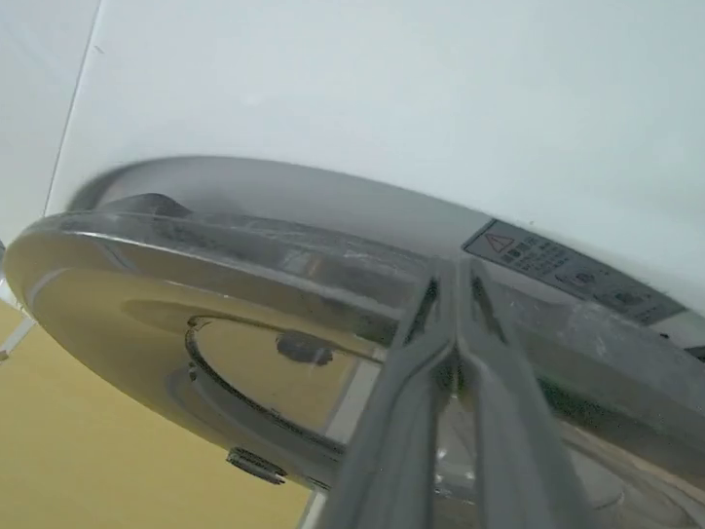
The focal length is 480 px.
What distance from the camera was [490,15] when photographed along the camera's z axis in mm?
93

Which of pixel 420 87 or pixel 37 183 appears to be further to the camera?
pixel 37 183

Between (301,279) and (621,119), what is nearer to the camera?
(621,119)

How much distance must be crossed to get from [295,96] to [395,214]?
45 mm

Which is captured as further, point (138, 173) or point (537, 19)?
point (138, 173)

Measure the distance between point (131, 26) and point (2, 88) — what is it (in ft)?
0.321

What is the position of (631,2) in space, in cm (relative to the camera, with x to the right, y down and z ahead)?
(5.0, -4.8, 7.7)

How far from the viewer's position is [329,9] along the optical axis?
111mm

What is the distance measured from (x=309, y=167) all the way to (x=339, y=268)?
47 millimetres

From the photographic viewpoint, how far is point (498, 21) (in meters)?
0.093

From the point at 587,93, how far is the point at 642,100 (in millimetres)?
11

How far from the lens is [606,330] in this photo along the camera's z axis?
118mm

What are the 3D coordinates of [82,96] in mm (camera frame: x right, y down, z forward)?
(-96, -61, 189)

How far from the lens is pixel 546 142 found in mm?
108

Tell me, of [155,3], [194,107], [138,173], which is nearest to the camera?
[155,3]

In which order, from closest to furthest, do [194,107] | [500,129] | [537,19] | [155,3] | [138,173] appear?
1. [537,19]
2. [500,129]
3. [155,3]
4. [194,107]
5. [138,173]

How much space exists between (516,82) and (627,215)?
47 millimetres

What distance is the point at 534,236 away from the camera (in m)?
0.134

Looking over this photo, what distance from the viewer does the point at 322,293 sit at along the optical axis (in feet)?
0.396

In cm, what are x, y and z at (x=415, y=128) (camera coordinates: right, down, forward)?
(1.7, -3.6, 12.4)

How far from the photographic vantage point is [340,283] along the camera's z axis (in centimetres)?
12.1

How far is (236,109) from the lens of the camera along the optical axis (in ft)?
0.504

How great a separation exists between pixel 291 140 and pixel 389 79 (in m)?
0.045
